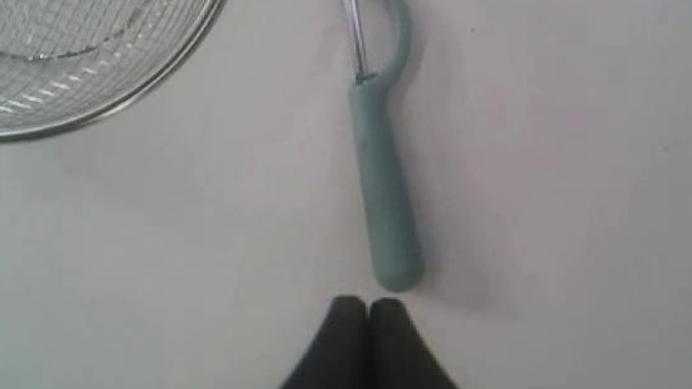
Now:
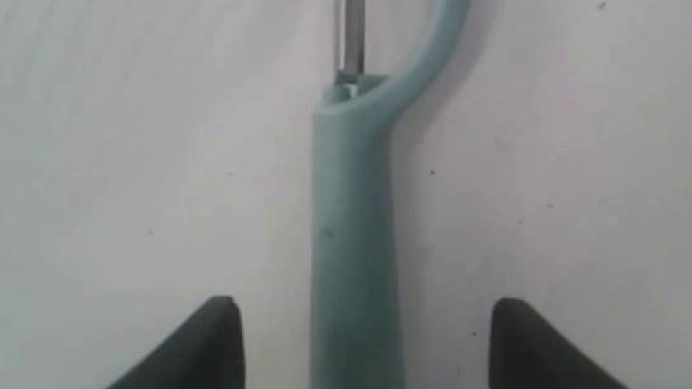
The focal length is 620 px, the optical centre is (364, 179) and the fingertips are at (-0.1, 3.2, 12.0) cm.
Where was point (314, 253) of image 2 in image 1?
[358, 158]
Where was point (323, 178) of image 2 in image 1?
[357, 122]
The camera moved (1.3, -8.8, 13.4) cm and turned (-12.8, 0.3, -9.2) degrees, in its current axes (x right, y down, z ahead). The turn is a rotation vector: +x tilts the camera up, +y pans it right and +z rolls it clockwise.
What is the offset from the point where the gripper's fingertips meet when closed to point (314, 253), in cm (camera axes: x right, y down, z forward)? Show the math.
Same point in image 1: (358, 158)
Lens distortion: small
Corrected for the turn = (358, 158) rotated by (12.8, -0.3, 9.2) degrees = (369, 16)
Disparity in y = 16 - 253 = -237 px
Pixels from centre = 16 - 179 = -163 px
Depth = (focal length * move down - pixels from centre * move ahead) / disparity = (620 * (-8.8) - (-163) * 13.4) / (-237) = (-5456 - (-2184.2)) / (-237) = -3271.8 / (-237) = 13.8 cm
Right of the camera = (x - centre x) * depth / focal length = (314 - 364) * 13.8 / 620 = -1.1 cm
Down from the camera = (y - centre y) * depth / focal length = (253 - 179) * 13.8 / 620 = 1.6 cm
Offset = (right, down, depth) - fingertips = (-1.1, 1.6, 13.8) - (-0.1, 3.2, 12.0) = (-1.0, -1.6, 1.8) cm
If I closed now, would that point be between the fingertips? no
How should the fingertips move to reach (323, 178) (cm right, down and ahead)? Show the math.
Same point in image 1: (357, 122)
Lens distortion: small
Corrected for the turn = (357, 122) rotated by (12.8, -0.3, 9.2) degrees = (374, -23)
Disparity in y = -23 - 178 = -201 px
Pixels from centre = -23 - 179 = -202 px
Depth = (focal length * move down - pixels from centre * move ahead) / disparity = (620 * (-8.8) - (-202) * 13.4) / (-201) = (-5456 - (-2706.8)) / (-201) = -2749.2 / (-201) = 13.7 cm
Right of the camera = (x - centre x) * depth / focal length = (323 - 364) * 13.7 / 620 = -0.9 cm
Down from the camera = (y - centre y) * depth / focal length = (178 - 179) * 13.7 / 620 = 0.0 cm
Offset = (right, down, depth) - fingertips = (-0.9, 0.0, 13.7) - (-0.1, 3.2, 12.0) = (-0.8, -3.2, 1.7) cm
If I closed now, would that point be between the fingertips? no
